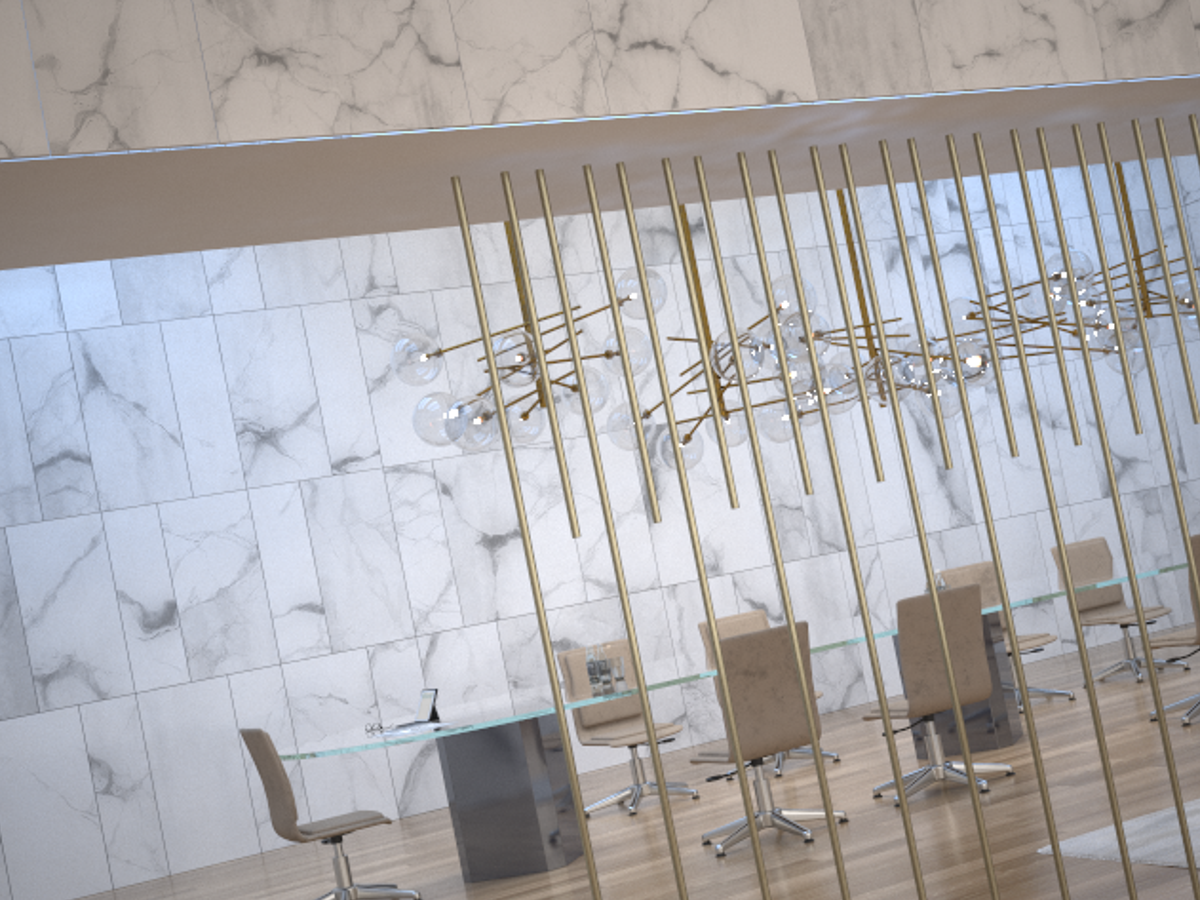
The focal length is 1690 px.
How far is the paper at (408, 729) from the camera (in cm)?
824.1
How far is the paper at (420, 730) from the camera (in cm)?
803.3
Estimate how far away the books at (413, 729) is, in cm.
813.5
